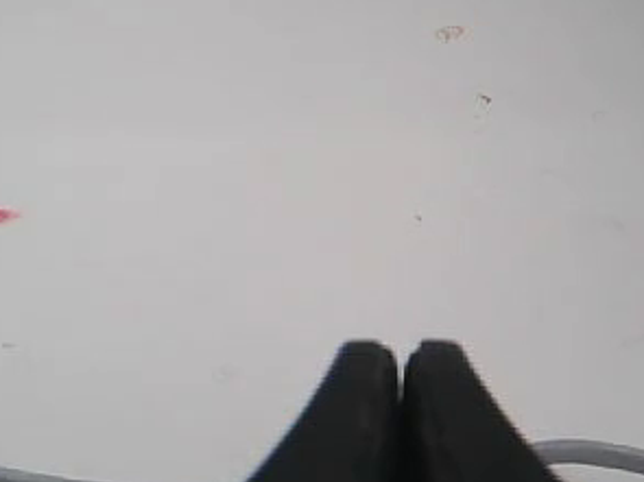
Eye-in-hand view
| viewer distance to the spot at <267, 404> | 36 cm |
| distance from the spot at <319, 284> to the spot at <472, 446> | 31 cm |
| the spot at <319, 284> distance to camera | 40 cm |
